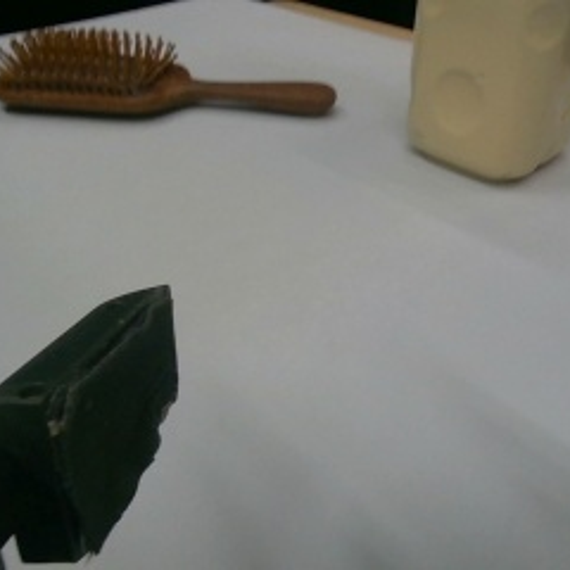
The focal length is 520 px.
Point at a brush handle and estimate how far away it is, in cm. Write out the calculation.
Position in the image: (295, 98)
Opposite edges: (193, 98), (333, 98)
Apparent size = 333 - 193 = 140 px
Actual size: about 9.9 cm
Depth = focal length * actual size / apparent size = 520 * 9.9 / 140 = 36.8 cm
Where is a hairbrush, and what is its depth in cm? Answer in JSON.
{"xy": [77, 70], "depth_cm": 34.7}
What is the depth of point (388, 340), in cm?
19.9
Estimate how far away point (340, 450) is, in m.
0.164
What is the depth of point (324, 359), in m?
0.192
